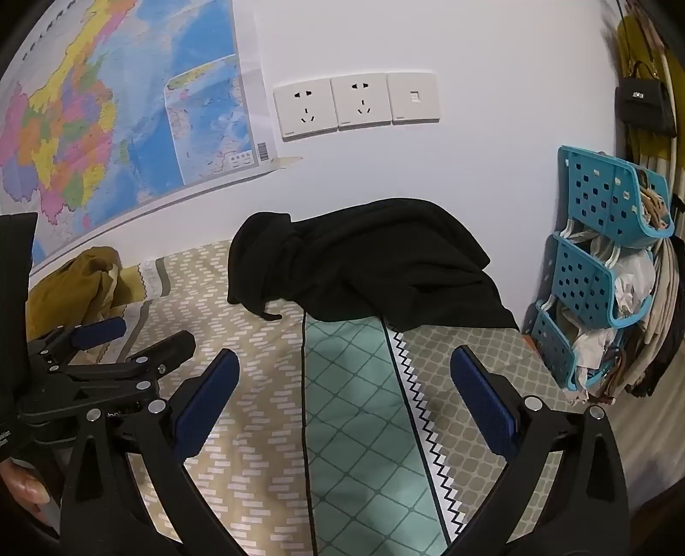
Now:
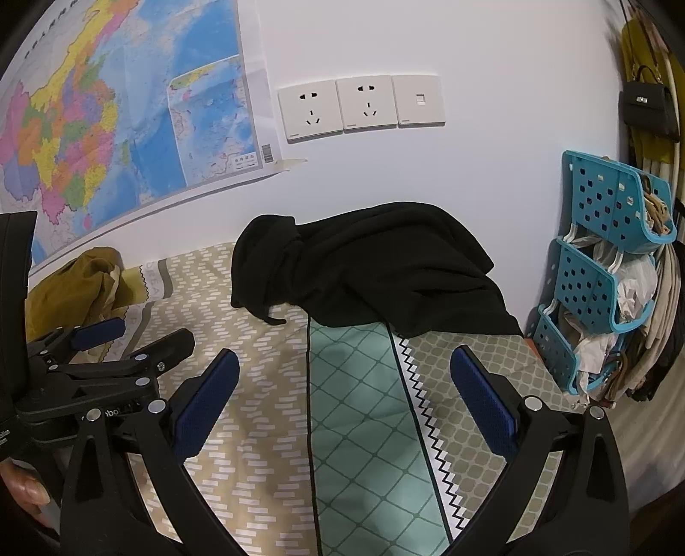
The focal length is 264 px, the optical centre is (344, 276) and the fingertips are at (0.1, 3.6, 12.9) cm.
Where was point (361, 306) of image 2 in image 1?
[359, 302]
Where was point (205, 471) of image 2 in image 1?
[201, 466]
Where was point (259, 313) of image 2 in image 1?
[255, 309]
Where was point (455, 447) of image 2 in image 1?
[449, 440]
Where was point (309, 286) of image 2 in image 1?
[306, 282]
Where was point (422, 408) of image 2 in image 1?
[417, 401]
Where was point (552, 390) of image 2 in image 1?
[548, 383]
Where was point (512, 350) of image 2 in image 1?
[507, 343]
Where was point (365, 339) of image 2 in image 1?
[359, 333]
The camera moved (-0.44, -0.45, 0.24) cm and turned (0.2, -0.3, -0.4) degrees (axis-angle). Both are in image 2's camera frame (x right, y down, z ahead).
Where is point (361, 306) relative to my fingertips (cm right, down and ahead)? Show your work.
Match in image 1: (359, 302)
Lens distortion: small
With the camera's turn undone = (359, 302) rotated by (-0.2, 0.3, 0.4) degrees = (360, 303)
Parallax in y = 303 − 306 = -3 px, too small to triangulate
Depth by eye ≈ 29.8 cm
Right of the camera = (x − centre x) × depth ÷ focal length = (361 − 344) × 29.8 ÷ 264 = 1.9 cm
Down from the camera = (y − centre y) × depth ÷ focal length = (306 − 276) × 29.8 ÷ 264 = 3.4 cm
Offset = (right, down, depth) − fingertips = (1.9, 3.4, 29.8) − (0.1, 3.6, 12.9) = (1.8, -0.2, 16.9) cm
Between the fingers? no
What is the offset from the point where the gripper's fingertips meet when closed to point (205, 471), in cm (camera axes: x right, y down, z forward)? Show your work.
Match in image 1: (201, 466)
Lens distortion: too large to triangulate
Depth by eye ≈ 14.2 cm
Right of the camera ≈ -10.9 cm
Down from the camera ≈ 15.4 cm
Offset = (right, down, depth) − fingertips = (-10.9, 15.4, 14.2) − (0.1, 3.6, 12.9) = (-11.0, 11.8, 1.3) cm
Between the fingers? no
